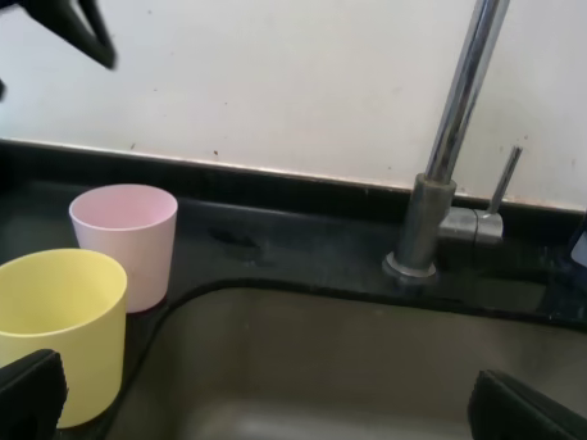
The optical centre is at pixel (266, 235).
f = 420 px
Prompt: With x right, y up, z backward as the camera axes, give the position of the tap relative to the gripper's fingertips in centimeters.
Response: (15.9, 4.8, -29.1)

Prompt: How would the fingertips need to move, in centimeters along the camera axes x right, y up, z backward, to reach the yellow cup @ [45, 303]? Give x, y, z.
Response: (-13.6, -0.7, -15.9)

